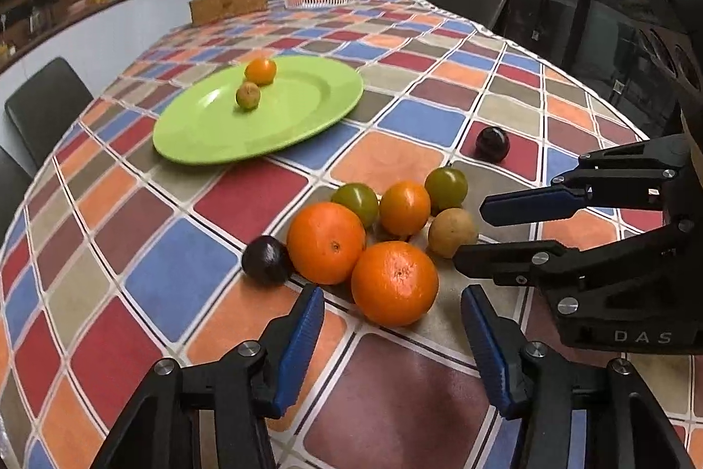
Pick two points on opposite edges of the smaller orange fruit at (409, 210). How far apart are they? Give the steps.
True span ≈ 2.9 cm
Edge pixels: (379, 210), (430, 210)
Span in pixels = 430 - 379 = 51 px
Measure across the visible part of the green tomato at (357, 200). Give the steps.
True span ≈ 2.7 cm
Edge pixels: (340, 186), (378, 216)
Span in pixels = √((378 - 340)² + (216 - 186)²) = 48 px
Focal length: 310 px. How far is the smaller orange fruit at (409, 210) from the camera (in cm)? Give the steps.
Distance = focal length · true span / span in pixels = 310 · 2.9 / 51 = 17.6 cm
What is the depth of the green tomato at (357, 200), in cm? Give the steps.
Distance = focal length · true span / span in pixels = 310 · 2.7 / 48 = 17.4 cm
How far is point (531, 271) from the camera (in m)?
0.109
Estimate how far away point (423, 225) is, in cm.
17.4
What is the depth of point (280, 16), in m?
0.636
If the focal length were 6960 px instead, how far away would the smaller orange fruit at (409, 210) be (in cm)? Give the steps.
Distance = focal length · true span / span in pixels = 6960 · 2.9 / 51 = 395.8 cm
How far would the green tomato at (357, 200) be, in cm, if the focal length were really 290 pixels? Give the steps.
Distance = focal length · true span / span in pixels = 290 · 2.7 / 48 = 16.3 cm
